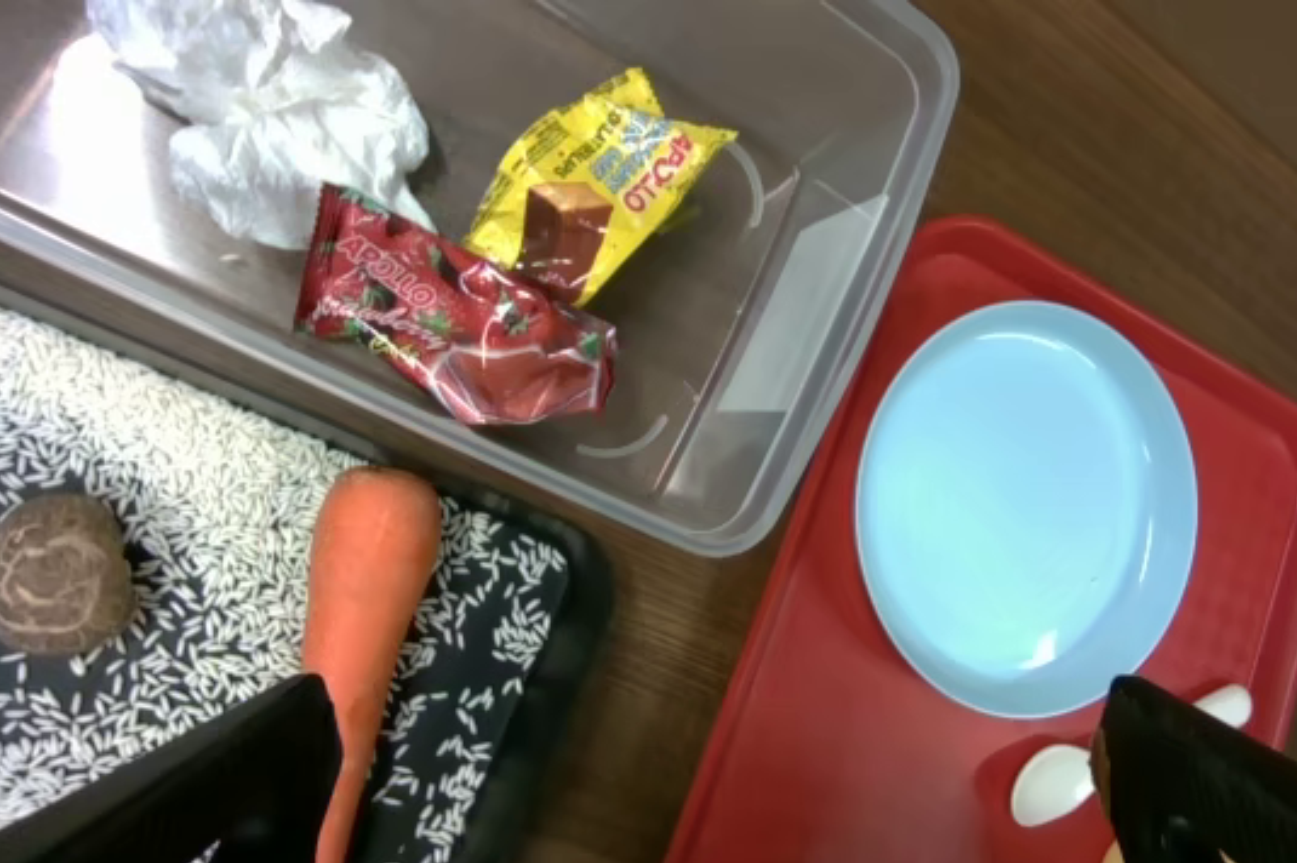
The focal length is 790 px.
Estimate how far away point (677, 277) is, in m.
0.322
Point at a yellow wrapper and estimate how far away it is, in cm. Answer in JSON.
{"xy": [602, 168], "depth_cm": 27.6}
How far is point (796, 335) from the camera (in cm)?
26.9
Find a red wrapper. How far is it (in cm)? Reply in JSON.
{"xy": [510, 352], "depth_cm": 26.1}
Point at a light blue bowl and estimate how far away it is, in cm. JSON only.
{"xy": [1026, 476], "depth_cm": 37.1}
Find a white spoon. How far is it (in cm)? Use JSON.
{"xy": [1053, 786], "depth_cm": 35.7}
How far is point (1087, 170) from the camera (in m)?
0.392
